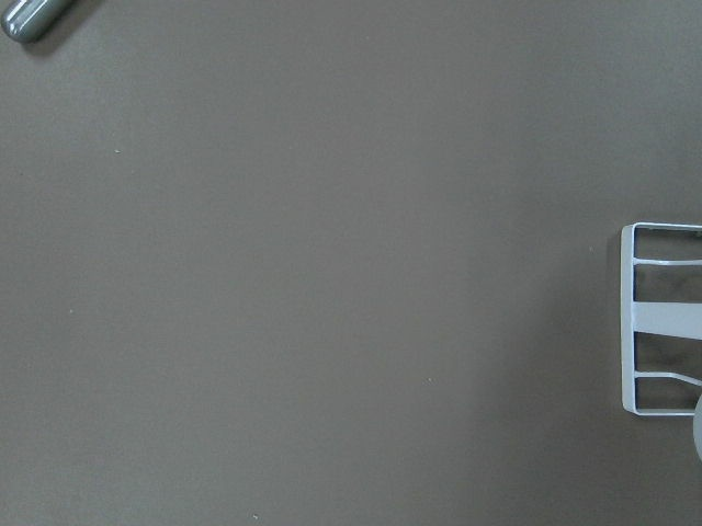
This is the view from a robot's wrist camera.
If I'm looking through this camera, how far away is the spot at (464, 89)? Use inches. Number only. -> 14.5
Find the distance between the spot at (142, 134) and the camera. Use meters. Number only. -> 0.361
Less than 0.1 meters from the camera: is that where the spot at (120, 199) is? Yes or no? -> no
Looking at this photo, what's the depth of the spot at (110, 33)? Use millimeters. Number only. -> 365
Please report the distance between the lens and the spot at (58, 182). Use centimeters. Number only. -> 35.7
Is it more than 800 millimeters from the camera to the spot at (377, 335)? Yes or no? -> no
